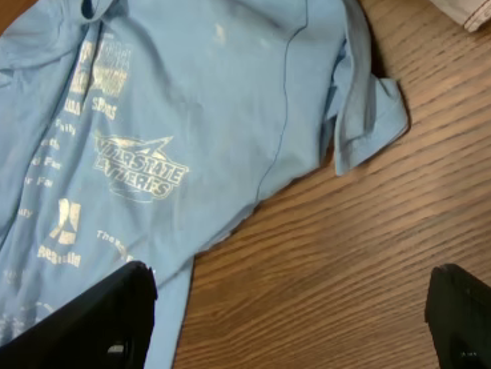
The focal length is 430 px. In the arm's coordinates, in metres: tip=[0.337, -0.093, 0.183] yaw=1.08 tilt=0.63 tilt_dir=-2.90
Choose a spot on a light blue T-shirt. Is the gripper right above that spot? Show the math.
Light blue T-shirt: pixel (163, 95)
Spot straight below the gripper: (425, 192)
Gap right in the image ~ -0.215 m
Gap up in the image ~ 0.068 m
Image right, in the arm's axes = (cos(yaw), sin(yaw)) = (cos(1.08), sin(1.08)) = (0.471, 0.882)
Image up, in the arm's axes = (-sin(yaw), cos(yaw)) = (-0.882, 0.471)
Move = gap right * image right + gap up * image up = -0.215 * (0.471, 0.882) + 0.068 * (-0.882, 0.471) = (-0.161, -0.158) m
Target = tip + move = (0.337, -0.093) + (-0.161, -0.158) = (0.176, -0.251) m
Distance to move = sqrt((-0.161)**2 + (-0.158)**2) = 0.226 m
Lined up (within 0.02 m)? 0.226 >= 0.02, so no
